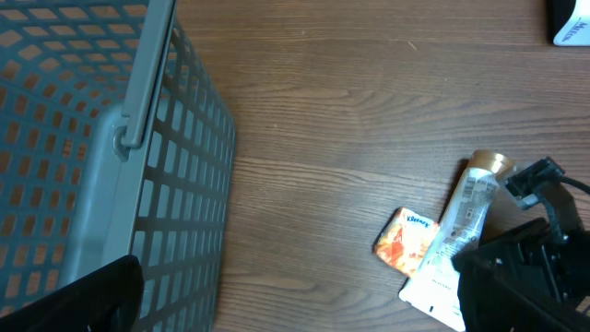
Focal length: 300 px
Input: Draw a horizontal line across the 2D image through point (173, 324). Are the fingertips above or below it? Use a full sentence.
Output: The fingertips appear above point (173, 324) in the 2D image.
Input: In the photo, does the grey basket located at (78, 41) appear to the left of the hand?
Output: Yes.
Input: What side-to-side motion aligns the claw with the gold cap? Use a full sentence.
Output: Lining my fingers up with the gold cap takes a sideways move of 23cm to the right.
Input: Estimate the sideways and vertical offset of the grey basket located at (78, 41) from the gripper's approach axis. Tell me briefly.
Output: Go 26cm to the left and 5cm up.
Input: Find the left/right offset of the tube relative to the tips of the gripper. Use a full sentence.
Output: The left/right gap between the gripper fingers and the tube measures 16cm to the right.
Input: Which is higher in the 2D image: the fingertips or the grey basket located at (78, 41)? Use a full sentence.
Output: In the 2D image, the grey basket located at (78, 41) appears higher than the fingertips.
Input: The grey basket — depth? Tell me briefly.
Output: The camera is separated from the grey basket by 36cm.
